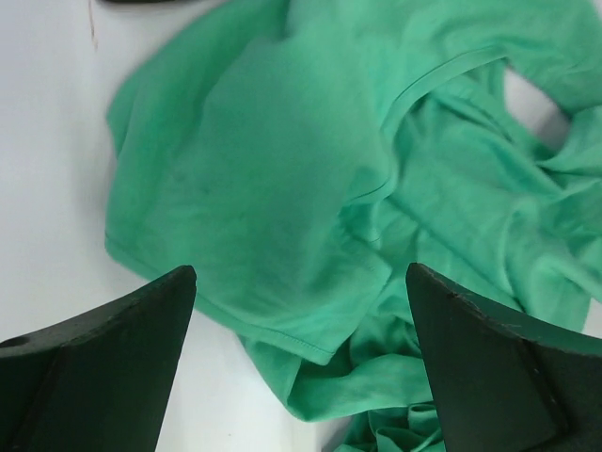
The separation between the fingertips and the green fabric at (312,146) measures 5.7 cm.
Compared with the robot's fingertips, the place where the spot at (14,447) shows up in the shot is lower.
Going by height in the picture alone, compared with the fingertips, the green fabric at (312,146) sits higher.
